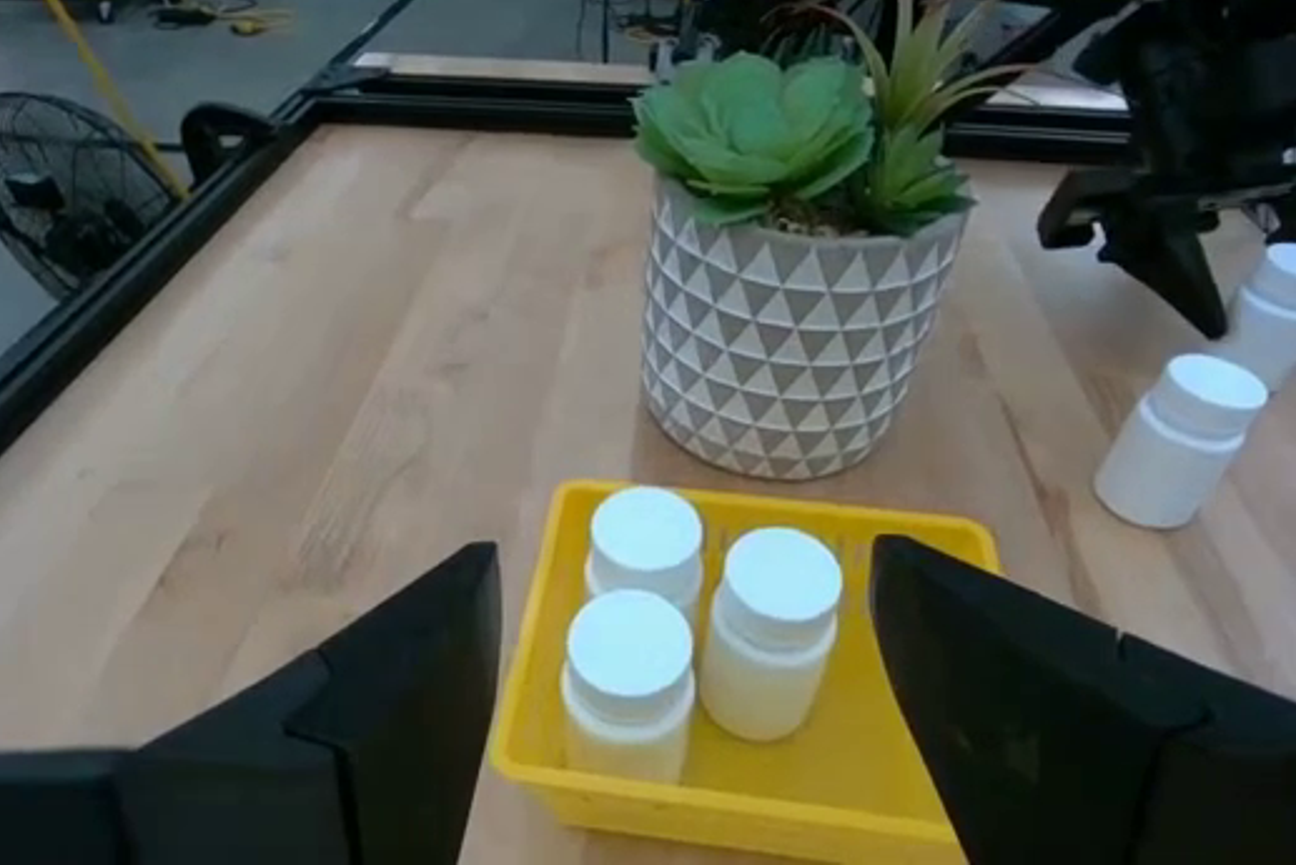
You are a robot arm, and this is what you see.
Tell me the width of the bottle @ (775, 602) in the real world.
38mm
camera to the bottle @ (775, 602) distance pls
237mm
